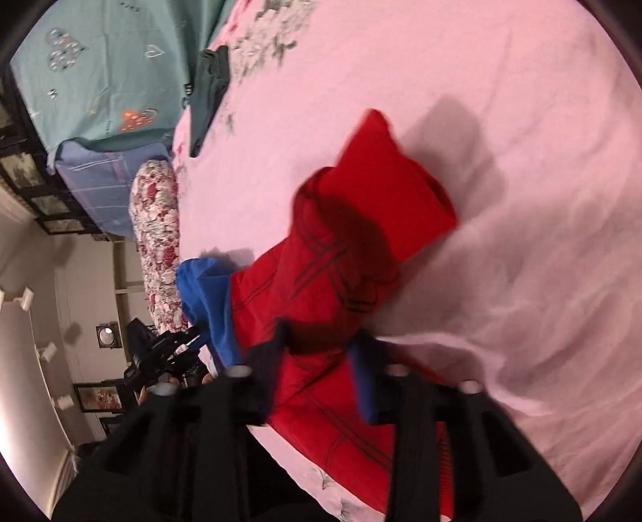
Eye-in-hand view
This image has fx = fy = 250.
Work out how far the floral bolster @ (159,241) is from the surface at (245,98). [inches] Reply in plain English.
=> Estimated: 30.0 inches.
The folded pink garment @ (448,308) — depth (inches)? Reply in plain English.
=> I can't spot any folded pink garment.
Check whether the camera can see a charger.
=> No
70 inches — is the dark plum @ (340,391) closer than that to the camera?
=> I can't see the dark plum here.
